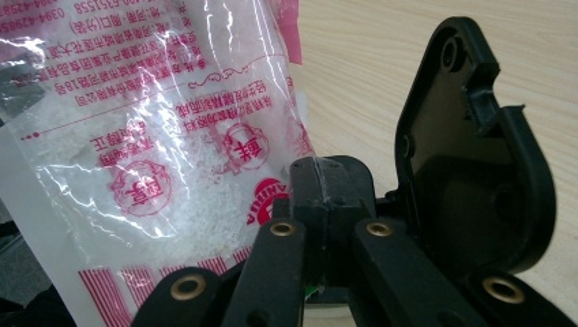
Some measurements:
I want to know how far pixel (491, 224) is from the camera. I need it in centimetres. 7.1
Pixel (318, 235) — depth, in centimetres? 8.1
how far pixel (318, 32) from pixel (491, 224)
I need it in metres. 0.329
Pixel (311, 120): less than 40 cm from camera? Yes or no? Yes
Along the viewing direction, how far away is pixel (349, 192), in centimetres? 8.9
